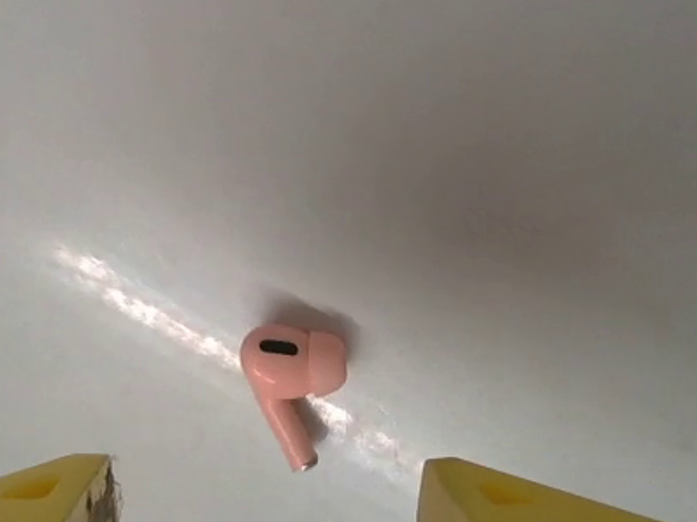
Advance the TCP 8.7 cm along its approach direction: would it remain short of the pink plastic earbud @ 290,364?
no
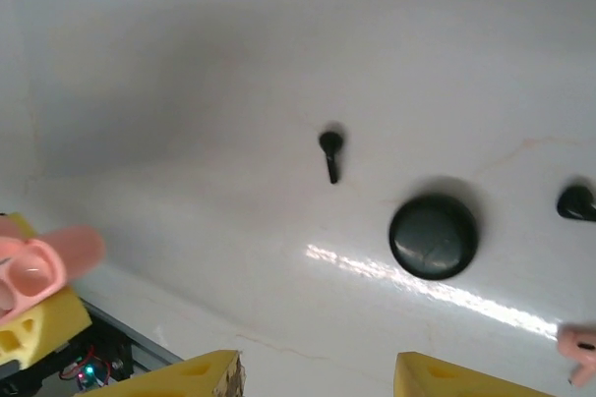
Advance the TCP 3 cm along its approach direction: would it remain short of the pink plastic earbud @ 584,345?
yes
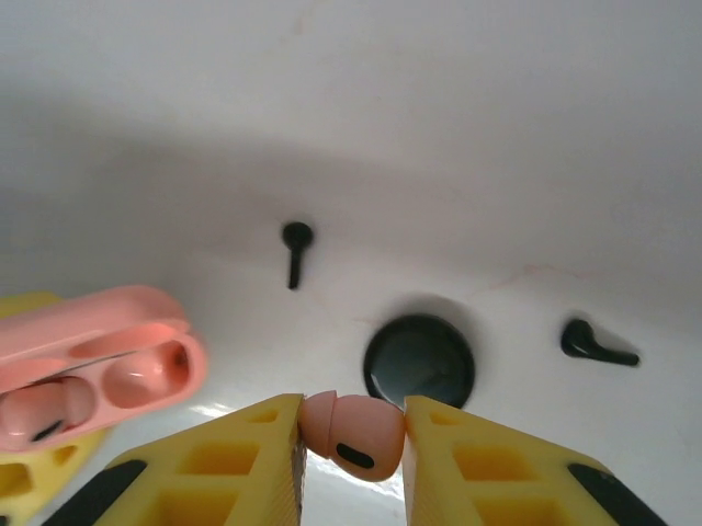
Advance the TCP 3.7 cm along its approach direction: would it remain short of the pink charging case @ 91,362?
no
